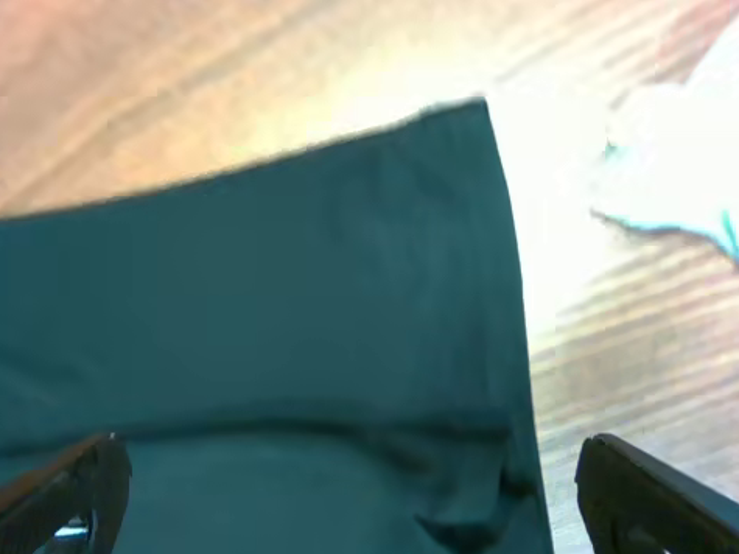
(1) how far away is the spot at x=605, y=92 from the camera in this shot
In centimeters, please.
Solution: 25.5 centimeters
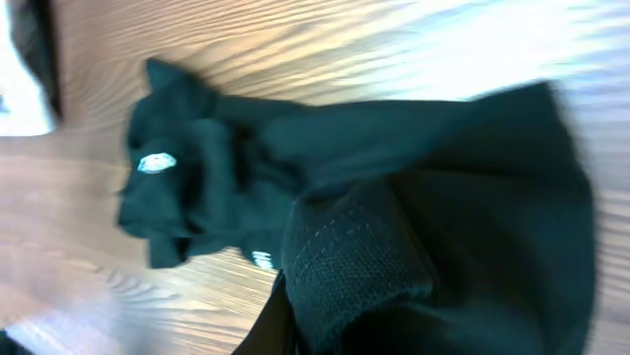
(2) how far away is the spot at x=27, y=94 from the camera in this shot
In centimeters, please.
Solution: 41.5 centimeters
